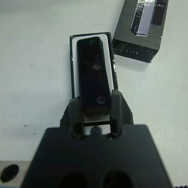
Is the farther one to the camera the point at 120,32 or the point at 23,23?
the point at 23,23

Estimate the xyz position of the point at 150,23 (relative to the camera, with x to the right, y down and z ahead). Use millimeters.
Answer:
(65, -81, 136)

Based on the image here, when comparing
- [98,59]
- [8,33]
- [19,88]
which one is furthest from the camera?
[8,33]

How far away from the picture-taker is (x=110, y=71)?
125 mm

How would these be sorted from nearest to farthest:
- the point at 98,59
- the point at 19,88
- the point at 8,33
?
the point at 98,59
the point at 19,88
the point at 8,33

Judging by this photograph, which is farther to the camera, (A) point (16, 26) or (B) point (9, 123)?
(A) point (16, 26)

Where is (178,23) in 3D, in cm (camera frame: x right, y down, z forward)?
(12.2, -10.1, 16.5)

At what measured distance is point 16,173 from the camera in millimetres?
121

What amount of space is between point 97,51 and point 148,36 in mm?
61

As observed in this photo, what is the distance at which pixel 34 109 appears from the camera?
0.14m

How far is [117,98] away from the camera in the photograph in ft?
0.31

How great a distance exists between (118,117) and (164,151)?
0.09 meters

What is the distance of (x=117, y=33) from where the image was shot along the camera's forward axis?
0.442ft

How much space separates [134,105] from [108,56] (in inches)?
2.55

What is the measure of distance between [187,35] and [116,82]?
0.439 feet

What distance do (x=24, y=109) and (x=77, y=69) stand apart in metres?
0.08

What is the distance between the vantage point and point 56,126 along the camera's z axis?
0.439 feet

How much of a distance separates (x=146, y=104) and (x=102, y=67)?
0.07 metres

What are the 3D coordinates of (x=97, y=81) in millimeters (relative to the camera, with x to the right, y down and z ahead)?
(3, -12, 115)

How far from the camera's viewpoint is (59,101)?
5.56 inches

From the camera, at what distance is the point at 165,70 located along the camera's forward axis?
0.481 feet

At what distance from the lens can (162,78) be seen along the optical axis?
5.66 inches

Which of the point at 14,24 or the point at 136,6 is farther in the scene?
the point at 14,24
